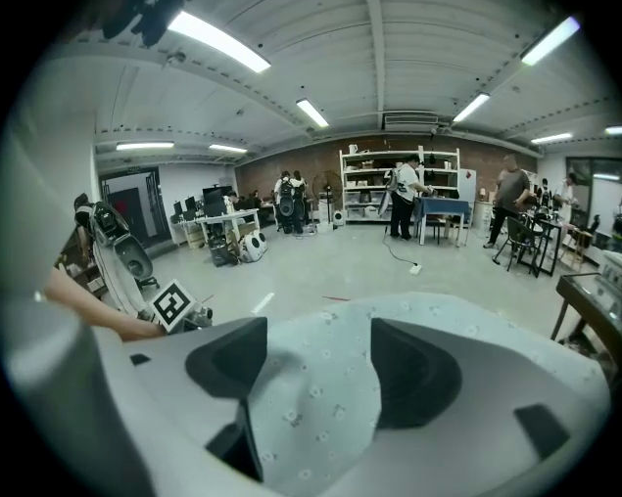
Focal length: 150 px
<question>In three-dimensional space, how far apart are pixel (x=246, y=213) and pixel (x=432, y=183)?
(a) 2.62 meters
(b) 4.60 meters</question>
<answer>b</answer>
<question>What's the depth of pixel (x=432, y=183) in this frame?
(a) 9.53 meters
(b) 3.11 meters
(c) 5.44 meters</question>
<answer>b</answer>
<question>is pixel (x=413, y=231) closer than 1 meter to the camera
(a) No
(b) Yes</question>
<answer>a</answer>
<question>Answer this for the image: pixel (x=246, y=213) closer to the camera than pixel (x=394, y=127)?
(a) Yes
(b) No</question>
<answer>a</answer>
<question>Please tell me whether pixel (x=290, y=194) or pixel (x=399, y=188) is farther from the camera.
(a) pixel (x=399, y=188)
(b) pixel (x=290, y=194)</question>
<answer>b</answer>
